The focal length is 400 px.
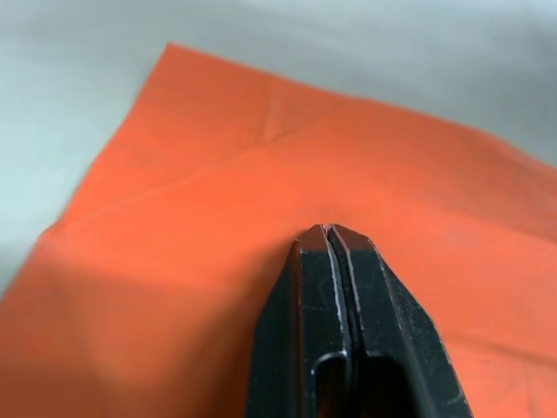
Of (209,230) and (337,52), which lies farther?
(337,52)

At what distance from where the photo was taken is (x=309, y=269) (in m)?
0.070

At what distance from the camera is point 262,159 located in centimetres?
11.2

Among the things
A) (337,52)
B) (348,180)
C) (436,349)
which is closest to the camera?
(436,349)

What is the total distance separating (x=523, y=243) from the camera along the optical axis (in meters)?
0.110

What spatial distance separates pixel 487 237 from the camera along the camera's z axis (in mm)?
109

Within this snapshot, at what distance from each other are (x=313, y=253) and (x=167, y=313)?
0.035m

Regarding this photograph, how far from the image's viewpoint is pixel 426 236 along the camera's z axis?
0.351 feet

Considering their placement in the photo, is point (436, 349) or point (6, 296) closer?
point (436, 349)

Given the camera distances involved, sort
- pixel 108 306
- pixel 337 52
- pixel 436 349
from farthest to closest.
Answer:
pixel 337 52 → pixel 108 306 → pixel 436 349

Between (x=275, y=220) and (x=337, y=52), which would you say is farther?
(x=337, y=52)

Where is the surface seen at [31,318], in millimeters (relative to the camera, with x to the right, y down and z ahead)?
(-49, 22, 80)

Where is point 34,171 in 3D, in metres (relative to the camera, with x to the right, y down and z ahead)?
(-0.060, -0.009, 0.101)

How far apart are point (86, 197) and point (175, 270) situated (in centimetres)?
3.0

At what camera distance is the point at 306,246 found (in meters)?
0.076

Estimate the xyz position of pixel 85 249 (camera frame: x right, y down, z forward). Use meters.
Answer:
(-0.042, 0.009, 0.088)

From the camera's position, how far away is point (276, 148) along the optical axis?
0.114 metres

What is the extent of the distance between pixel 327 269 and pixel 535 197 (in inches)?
3.55

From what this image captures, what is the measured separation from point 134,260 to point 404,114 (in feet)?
0.324

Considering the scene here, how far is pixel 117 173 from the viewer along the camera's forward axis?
0.103m

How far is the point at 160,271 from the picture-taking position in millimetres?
89

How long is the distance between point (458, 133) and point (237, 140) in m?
0.077

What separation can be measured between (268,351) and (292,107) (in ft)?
0.276
